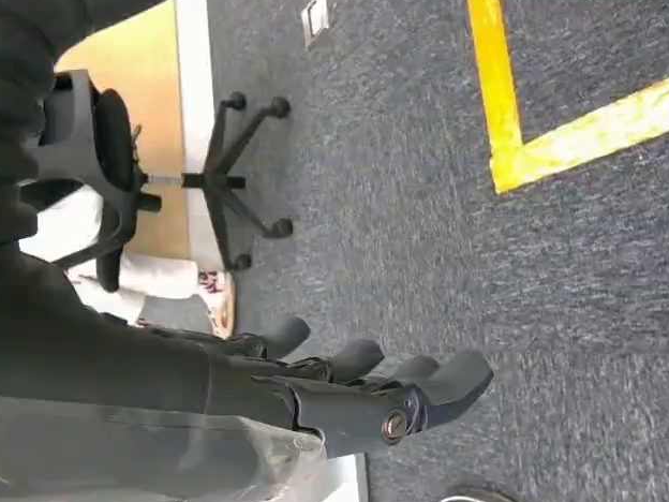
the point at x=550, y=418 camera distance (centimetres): 66.5
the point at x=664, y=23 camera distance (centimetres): 53.3
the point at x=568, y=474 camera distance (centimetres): 64.1
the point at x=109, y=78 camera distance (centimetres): 178.8
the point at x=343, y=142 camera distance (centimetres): 111.9
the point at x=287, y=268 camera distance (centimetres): 138.3
